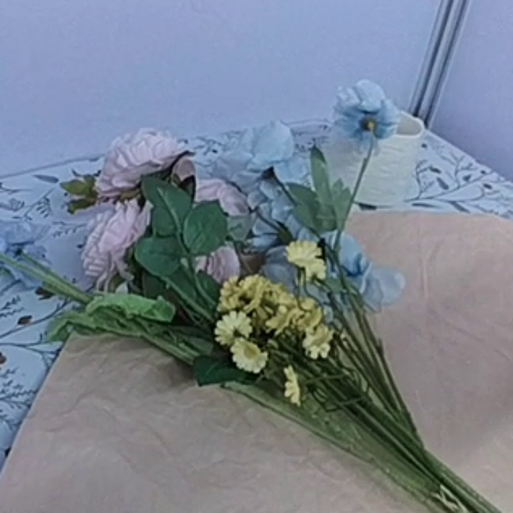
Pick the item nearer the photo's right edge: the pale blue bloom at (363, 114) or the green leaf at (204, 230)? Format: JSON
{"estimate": "the pale blue bloom"}
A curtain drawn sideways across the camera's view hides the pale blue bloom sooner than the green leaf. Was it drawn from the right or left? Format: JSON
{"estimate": "right"}
